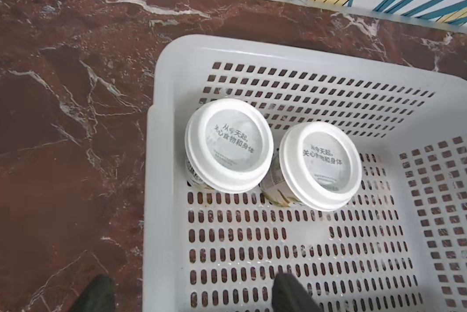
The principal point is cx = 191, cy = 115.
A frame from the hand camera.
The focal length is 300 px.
Operator: hey, could you tell me where the yogurt jar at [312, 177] is compared to the gripper's fingertips? i'd like x, y, z in cm, with the camera's axes being x right, y down, z forward.
Robot: (9.9, -0.4, 15.1)
